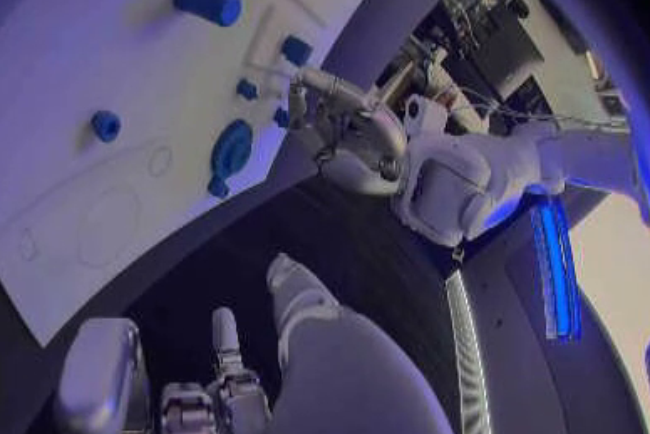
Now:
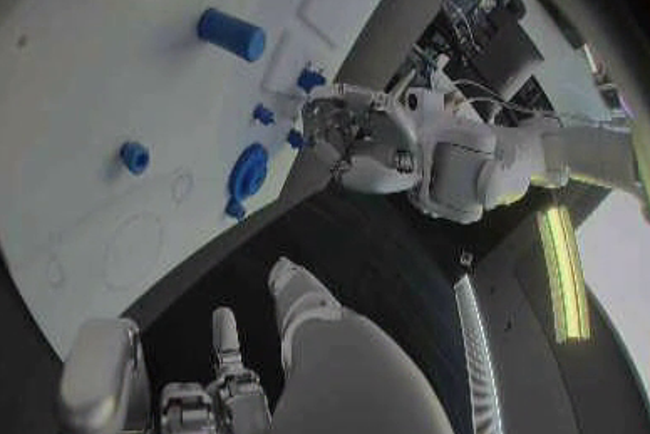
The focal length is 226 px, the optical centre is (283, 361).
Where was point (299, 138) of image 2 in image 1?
[285, 118]
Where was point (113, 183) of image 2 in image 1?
[85, 152]
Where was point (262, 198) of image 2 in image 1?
[246, 178]
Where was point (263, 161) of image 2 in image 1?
[248, 139]
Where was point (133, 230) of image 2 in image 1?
[108, 204]
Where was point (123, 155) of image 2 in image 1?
[93, 123]
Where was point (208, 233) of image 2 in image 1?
[189, 212]
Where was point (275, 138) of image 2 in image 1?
[260, 115]
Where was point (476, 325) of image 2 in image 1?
[466, 320]
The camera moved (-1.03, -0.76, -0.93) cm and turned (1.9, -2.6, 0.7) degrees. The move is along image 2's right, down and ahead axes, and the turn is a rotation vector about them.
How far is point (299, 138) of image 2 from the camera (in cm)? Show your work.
Same point in image 1: (285, 118)
Lens distortion: small
Corrected for the turn = (285, 118) rotated by (-1.9, 2.6, -0.7) degrees = (292, 133)
Disparity in x = 292 - 299 = -7 px, too small to triangulate
Depth ≈ 25.1 cm
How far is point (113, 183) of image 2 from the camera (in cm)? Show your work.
Same point in image 1: (85, 152)
Lens distortion: too large to triangulate
Depth ≈ 9.4 cm
